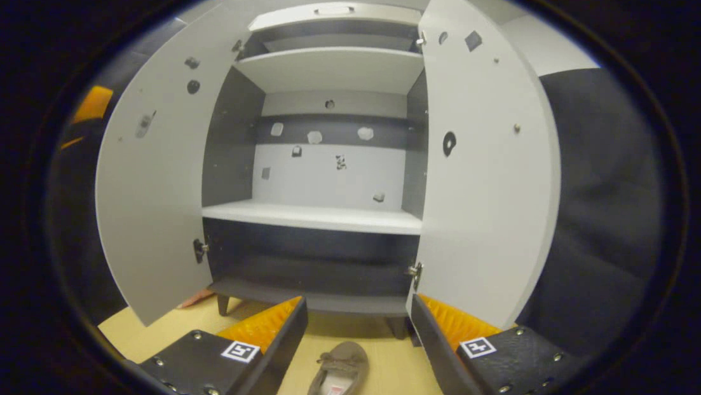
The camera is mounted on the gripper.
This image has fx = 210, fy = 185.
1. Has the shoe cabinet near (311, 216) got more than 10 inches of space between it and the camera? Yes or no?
Yes.
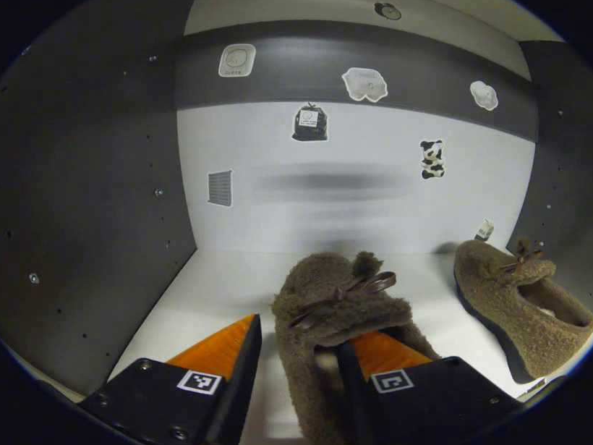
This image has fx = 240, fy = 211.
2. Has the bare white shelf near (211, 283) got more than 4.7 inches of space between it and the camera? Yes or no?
Yes.
